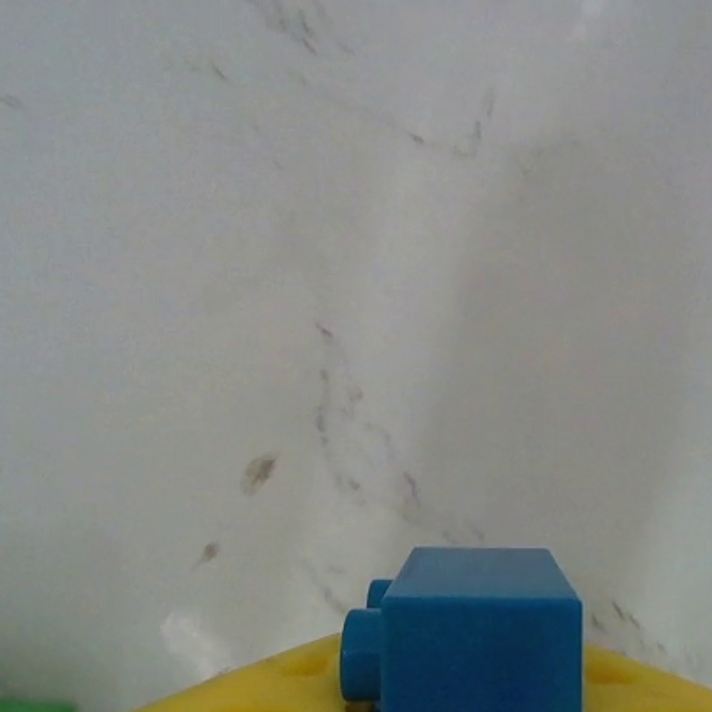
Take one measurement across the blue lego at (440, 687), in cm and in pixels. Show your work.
Actual size ≈ 2.4 cm
Opposite edges: (341, 687), (580, 687)
Size in pixels = 580 - 341 = 239 px
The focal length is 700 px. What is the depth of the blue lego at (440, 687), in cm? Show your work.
Depth = focal length × actual size / size in pixels = 700 × 2.4 / 239 = 7.0 cm
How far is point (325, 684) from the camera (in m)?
0.076
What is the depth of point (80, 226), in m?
0.126
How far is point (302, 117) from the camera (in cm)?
12.4
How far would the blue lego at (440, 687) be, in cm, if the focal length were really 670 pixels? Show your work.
Depth = focal length × actual size / size in pixels = 670 × 2.4 / 239 = 6.7 cm
